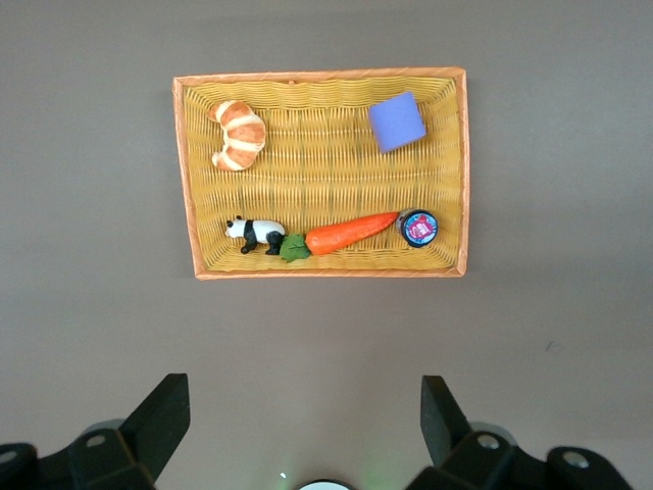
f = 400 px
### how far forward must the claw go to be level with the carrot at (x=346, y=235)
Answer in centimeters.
43.6cm.

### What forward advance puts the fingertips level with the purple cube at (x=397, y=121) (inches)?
14.9in.

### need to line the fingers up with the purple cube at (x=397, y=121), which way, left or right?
Right.

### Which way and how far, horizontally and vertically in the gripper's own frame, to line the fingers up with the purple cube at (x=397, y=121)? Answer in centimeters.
Right by 9.9cm; up by 19.9cm.

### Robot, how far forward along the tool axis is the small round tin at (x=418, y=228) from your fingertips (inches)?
14.5in.

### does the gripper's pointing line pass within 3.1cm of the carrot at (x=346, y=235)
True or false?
False.

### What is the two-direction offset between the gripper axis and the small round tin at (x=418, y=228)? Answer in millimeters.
Right by 128mm; up by 58mm.

